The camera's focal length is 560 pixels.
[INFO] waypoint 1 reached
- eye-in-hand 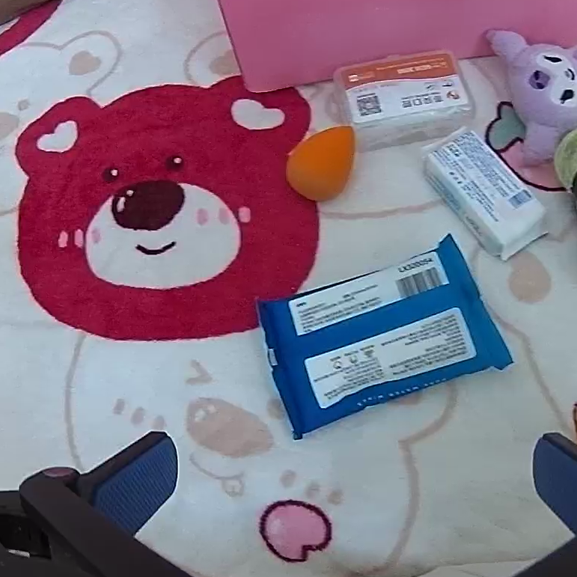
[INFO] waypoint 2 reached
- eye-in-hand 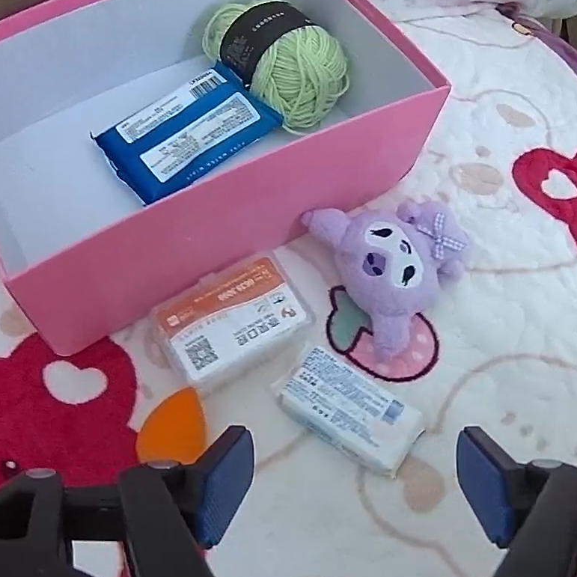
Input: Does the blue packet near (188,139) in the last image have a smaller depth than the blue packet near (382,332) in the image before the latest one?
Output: No
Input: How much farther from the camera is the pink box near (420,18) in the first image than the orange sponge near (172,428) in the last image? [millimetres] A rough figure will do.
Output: 54
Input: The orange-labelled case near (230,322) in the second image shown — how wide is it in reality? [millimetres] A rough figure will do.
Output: 59
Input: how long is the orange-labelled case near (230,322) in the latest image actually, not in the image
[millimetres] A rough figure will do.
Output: 86
